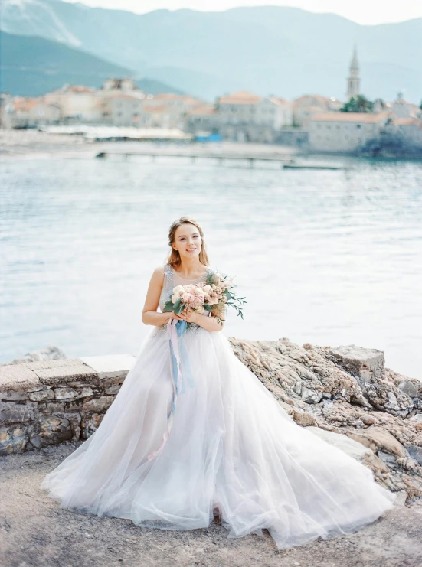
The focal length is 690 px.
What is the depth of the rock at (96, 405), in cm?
292.8
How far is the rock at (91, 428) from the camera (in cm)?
293.2
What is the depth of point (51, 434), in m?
2.854
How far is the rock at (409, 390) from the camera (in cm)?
391.0
